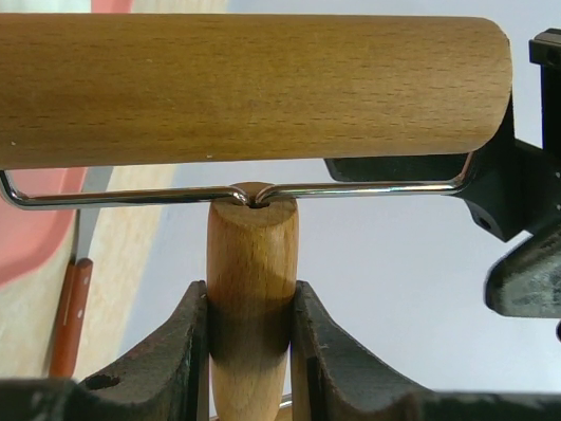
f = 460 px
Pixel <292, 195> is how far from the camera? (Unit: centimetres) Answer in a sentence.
Pixel <292, 195> has a depth from the camera of 11.7 cm.
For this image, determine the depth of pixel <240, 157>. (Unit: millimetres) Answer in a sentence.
The range from the camera to pixel <240, 157> is 95 mm.
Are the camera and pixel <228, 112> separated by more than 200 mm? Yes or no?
no
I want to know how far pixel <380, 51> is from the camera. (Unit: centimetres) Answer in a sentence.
Pixel <380, 51> sits 8.9 cm from the camera.
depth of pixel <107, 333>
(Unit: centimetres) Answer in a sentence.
The distance between the lens and pixel <107, 333> is 55.5 cm.
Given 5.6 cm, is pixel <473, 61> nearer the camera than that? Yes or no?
no
